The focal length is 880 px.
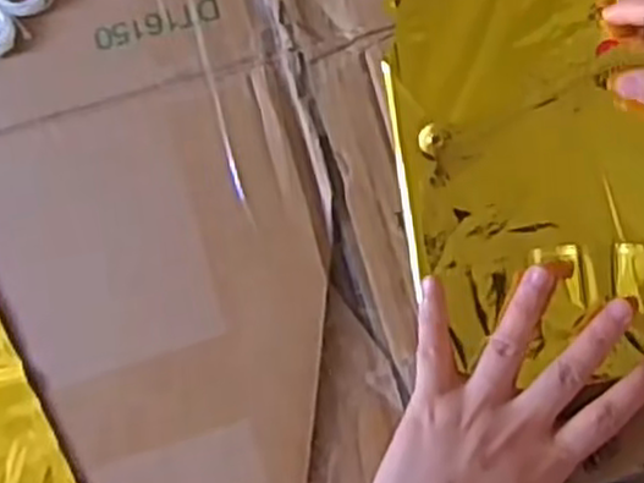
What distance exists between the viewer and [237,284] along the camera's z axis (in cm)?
45.7

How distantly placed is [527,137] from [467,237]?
2.28 inches

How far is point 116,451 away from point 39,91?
0.606 ft

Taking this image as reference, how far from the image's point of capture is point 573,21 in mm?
424

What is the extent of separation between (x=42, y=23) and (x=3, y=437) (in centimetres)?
20.6

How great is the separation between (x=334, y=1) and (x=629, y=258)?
0.201 m

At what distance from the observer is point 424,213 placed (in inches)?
17.05

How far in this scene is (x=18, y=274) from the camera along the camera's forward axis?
481mm

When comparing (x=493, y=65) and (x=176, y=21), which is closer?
(x=493, y=65)

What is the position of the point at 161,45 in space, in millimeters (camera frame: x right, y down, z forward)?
(-77, -101, 481)

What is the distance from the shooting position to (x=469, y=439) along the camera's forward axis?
1.299 feet

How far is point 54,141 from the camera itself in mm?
487

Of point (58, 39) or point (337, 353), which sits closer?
point (337, 353)

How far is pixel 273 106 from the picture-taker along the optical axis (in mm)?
463

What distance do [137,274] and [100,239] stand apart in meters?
0.026

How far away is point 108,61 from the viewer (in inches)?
19.18

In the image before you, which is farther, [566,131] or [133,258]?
[133,258]

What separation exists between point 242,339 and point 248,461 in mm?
58

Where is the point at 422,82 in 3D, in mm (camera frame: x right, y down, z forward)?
(50, -79, 437)

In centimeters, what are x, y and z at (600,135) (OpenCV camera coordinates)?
(13.7, -5.3, 41.7)

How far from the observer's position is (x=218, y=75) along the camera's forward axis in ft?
1.547
